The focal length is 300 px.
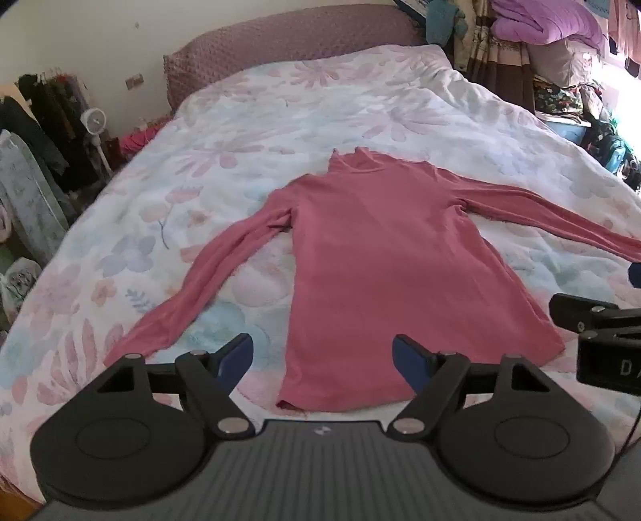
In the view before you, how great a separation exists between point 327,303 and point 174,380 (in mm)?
314

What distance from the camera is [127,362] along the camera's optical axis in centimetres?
7.7

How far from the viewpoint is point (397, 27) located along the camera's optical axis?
1439 mm

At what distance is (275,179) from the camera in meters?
0.699

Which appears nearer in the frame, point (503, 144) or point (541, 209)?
point (541, 209)

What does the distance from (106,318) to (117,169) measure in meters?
2.095

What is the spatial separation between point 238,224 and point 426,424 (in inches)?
20.35

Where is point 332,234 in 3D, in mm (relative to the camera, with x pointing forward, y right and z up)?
(501, 20, 54)

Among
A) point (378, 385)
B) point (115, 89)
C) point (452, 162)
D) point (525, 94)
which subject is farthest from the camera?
point (115, 89)

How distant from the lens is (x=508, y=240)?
445mm

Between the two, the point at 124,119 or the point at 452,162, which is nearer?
the point at 452,162

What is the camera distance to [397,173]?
2.022 ft

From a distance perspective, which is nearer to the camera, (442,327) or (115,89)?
(442,327)

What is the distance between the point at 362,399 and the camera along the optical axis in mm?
295

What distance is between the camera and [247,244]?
492 millimetres

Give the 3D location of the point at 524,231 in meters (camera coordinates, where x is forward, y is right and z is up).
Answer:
(0.453, 0.374, 0.063)

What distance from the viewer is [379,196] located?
56.4 centimetres

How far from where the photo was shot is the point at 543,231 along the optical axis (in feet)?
1.463

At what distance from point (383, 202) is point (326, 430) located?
53.0 cm

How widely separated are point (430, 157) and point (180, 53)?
2062 mm

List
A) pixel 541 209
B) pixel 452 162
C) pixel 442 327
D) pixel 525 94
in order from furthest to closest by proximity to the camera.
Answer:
pixel 525 94 → pixel 452 162 → pixel 541 209 → pixel 442 327

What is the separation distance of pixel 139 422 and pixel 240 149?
948mm

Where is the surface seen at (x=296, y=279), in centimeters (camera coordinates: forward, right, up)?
(42.8, -3.4, -1.9)
